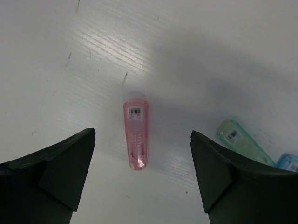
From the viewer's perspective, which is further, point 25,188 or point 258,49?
point 258,49

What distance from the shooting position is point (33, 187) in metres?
0.073

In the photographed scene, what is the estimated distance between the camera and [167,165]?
0.223 meters

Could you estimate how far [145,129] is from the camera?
0.662 ft

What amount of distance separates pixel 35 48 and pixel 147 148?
6.44 inches

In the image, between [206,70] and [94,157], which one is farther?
[94,157]

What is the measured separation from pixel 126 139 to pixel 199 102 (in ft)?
0.298

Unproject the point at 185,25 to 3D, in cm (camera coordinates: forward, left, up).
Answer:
(18.1, -3.6, 8.7)

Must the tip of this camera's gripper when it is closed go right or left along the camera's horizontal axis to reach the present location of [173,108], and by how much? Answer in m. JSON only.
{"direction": "right", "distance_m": 0.034}

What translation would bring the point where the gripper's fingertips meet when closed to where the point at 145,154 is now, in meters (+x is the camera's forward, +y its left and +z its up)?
(0.063, -0.002, -0.031)

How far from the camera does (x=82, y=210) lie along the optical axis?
0.816 feet

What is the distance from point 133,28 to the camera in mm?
184

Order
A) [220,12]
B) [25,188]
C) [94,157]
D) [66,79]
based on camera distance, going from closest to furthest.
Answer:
[25,188] < [220,12] < [66,79] < [94,157]

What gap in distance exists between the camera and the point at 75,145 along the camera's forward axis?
112 millimetres

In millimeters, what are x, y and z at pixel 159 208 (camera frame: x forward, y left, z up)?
(241, -15, -125)

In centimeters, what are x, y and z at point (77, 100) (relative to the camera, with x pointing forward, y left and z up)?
(20.7, 8.1, 1.5)

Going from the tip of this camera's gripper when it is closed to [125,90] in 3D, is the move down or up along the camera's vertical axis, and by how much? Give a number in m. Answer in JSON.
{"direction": "up", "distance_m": 0.042}

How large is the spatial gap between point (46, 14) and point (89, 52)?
0.181 feet

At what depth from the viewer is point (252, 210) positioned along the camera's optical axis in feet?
0.205

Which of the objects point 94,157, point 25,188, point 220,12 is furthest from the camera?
point 94,157

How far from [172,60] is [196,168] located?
113mm

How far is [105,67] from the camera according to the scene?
195 millimetres

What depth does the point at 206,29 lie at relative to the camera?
181 mm

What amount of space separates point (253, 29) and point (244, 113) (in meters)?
0.085

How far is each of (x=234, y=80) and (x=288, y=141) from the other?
3.83 inches

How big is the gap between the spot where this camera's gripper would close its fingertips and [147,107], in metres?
0.054

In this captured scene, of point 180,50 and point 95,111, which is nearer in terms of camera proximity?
point 180,50
